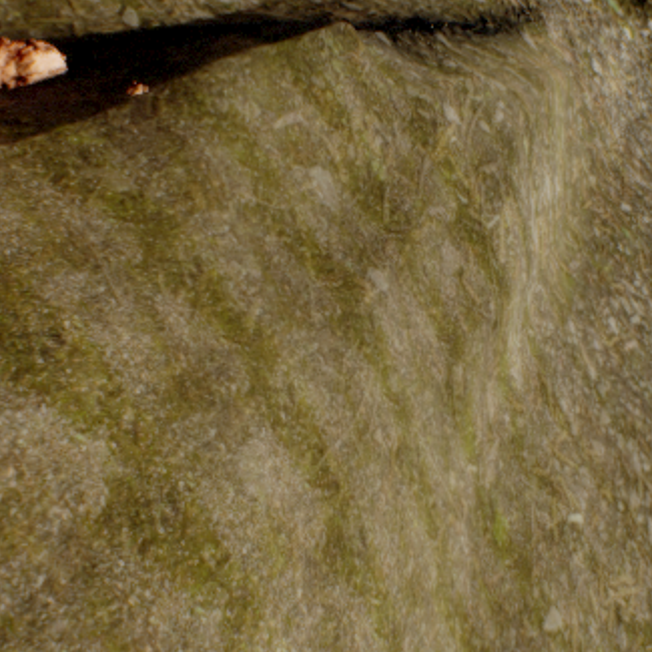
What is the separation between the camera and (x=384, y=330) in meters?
15.3

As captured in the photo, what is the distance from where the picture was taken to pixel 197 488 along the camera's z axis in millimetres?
10476

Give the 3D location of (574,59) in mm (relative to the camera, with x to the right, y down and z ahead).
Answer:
(15262, -16165, 38421)

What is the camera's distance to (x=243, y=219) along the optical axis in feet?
46.2

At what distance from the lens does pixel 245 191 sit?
14503 millimetres

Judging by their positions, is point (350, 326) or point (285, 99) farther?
point (285, 99)

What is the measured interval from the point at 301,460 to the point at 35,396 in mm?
4779

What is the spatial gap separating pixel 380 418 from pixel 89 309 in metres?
6.47

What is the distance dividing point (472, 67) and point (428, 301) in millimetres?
12009

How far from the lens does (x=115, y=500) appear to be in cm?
967

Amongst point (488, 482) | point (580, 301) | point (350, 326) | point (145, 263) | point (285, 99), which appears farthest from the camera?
point (580, 301)

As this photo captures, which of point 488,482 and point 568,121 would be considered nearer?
point 488,482

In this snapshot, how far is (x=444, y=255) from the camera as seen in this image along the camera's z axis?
59.9 ft

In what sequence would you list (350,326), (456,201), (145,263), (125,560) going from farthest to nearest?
(456,201), (350,326), (145,263), (125,560)

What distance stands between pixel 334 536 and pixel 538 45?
30.1 metres

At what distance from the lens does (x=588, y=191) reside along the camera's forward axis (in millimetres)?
33236

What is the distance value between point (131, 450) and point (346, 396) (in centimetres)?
492

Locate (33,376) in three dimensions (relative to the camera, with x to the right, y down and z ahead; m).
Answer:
(-4.18, 0.76, 9.76)

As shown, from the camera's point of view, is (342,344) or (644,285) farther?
(644,285)

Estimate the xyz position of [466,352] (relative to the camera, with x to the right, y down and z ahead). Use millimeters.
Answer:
(4024, 769, 17799)

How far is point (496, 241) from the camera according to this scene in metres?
20.1

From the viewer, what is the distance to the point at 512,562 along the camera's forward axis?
58.1 ft

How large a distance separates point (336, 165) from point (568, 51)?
94.9 feet
